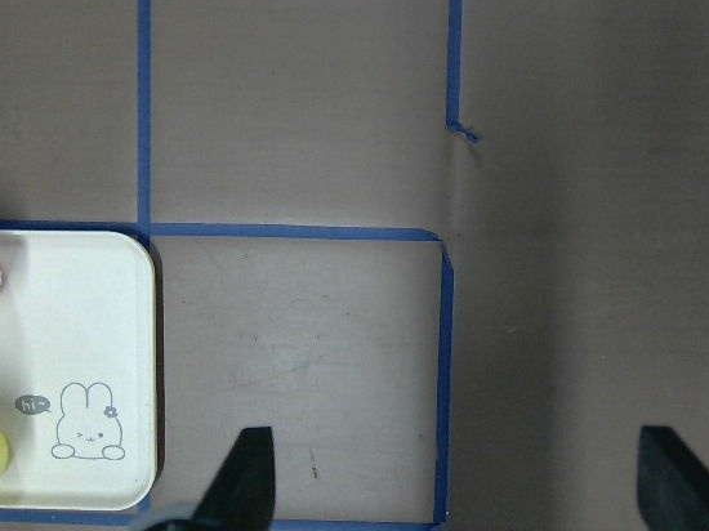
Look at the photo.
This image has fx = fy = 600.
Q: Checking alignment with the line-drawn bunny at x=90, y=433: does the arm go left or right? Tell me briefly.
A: Left, I think.
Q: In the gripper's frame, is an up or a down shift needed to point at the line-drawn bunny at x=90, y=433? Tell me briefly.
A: It's down in the gripper's frame.
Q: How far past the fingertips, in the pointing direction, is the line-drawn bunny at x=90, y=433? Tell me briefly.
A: The line-drawn bunny at x=90, y=433: 30.3 cm.
